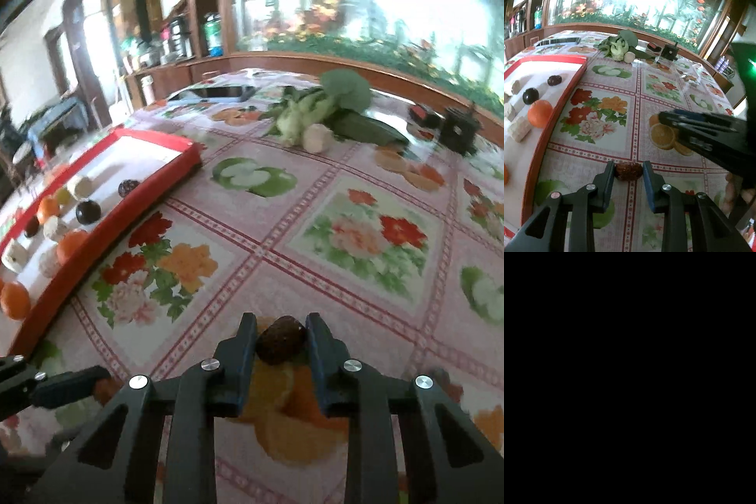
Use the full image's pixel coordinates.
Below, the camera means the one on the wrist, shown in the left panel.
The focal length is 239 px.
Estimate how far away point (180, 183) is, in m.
0.206
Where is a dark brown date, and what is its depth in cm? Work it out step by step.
Location: (280, 340)
Edge pixels: (261, 360), (302, 324)
Size in the image = √((302 − 261)² + (360 − 324)²) = 55 px
Actual size ≈ 2.8 cm
Distance from the camera = focal length × actual size / size in the image = 239 × 2.8 / 55 = 12.2 cm
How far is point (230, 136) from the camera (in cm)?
25.8
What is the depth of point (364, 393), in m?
0.063
